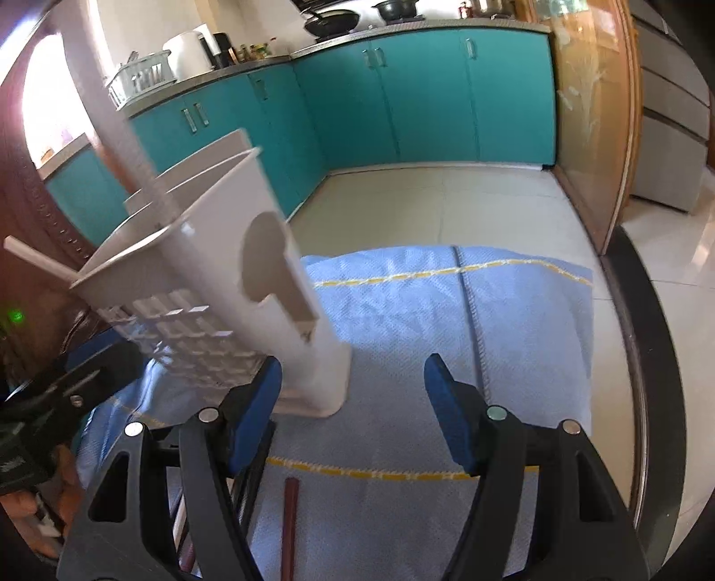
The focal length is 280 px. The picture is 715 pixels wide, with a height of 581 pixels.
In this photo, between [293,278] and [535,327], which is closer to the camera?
[293,278]

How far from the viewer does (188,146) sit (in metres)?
0.664

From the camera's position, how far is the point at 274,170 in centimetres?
107.2

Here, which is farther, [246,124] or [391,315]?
[246,124]

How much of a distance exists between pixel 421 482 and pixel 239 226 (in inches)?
6.15

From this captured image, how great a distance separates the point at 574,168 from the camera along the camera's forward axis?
80.0cm

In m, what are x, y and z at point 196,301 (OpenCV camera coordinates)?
(-0.059, 0.004, 0.091)

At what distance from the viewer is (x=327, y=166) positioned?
1474mm

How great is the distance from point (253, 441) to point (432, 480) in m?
0.106

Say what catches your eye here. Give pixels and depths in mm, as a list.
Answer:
- cloth (447, 322): 188 mm

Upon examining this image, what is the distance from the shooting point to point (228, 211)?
91mm

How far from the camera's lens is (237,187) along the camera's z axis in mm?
95

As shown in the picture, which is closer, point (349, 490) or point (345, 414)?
point (349, 490)

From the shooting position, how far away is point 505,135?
1.018 meters

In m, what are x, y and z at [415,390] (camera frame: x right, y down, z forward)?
(0.039, 0.064, 0.163)

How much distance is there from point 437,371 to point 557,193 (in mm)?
1307

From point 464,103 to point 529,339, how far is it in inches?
50.33

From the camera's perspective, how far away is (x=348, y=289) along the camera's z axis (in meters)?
0.241
